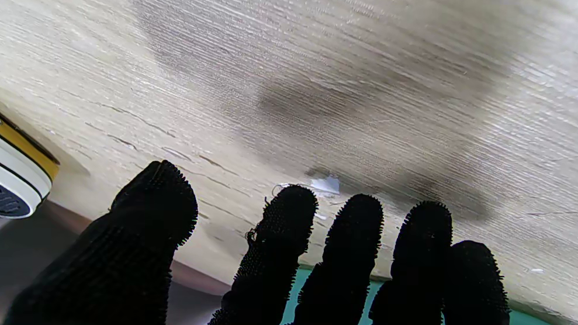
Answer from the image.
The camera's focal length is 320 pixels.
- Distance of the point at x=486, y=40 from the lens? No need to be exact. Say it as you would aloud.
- Seven centimetres
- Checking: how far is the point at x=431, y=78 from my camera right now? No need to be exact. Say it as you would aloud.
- Eight centimetres
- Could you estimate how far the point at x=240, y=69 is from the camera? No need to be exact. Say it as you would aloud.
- Eleven centimetres
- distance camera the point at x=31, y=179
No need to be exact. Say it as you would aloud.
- Twenty-seven centimetres
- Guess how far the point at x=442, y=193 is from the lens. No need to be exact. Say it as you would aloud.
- Twelve centimetres
